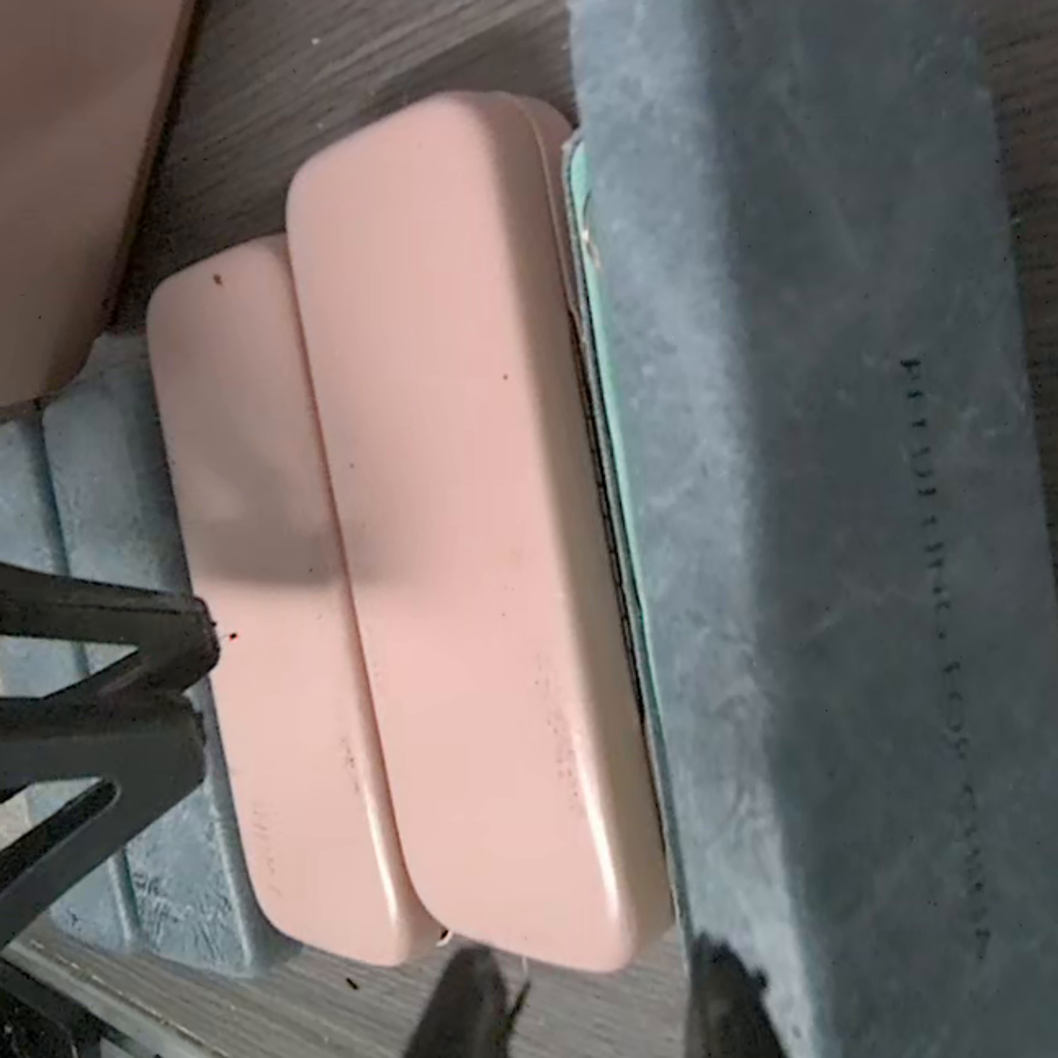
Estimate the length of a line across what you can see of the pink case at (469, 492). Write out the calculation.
Physical size ≈ 16.2 cm
Endpoints: (418, 104), (530, 957)
Size in the image = √((530 − 418)² + (957 − 104)²) = 860 px
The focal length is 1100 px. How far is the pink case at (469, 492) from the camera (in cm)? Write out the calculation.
Distance from the camera = focal length × physical size / size in the image = 1100 × 16.2 / 860 = 20.7 cm
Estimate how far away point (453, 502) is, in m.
0.221
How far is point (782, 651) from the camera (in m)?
0.110
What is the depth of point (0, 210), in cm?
28.0
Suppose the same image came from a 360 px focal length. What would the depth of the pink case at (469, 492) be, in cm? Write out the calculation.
Distance from the camera = focal length × physical size / size in the image = 360 × 16.2 / 860 = 6.8 cm
